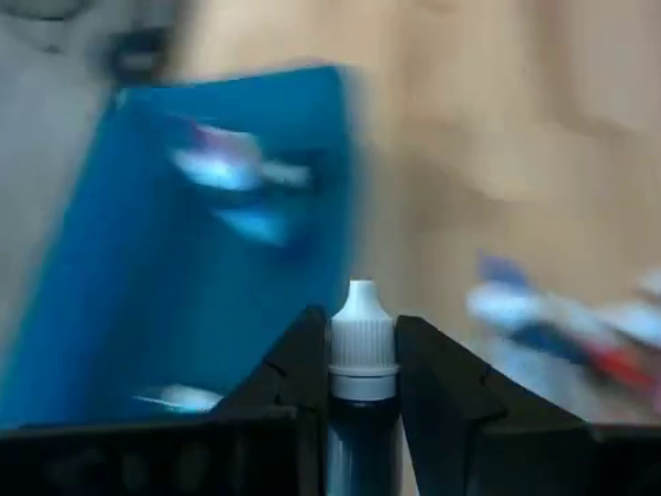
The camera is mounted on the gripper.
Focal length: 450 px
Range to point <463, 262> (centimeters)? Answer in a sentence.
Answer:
The camera is separated from point <463, 262> by 26.3 cm.
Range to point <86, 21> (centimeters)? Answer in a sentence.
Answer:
The camera is separated from point <86, 21> by 205.3 cm.
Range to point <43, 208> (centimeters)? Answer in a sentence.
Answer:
The camera is separated from point <43, 208> by 164.8 cm.
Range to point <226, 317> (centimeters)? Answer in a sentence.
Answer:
The camera is separated from point <226, 317> by 29.2 cm.
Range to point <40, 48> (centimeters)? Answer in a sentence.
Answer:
The camera is separated from point <40, 48> by 206.7 cm.
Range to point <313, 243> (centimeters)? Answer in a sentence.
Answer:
The camera is separated from point <313, 243> by 29.6 cm.
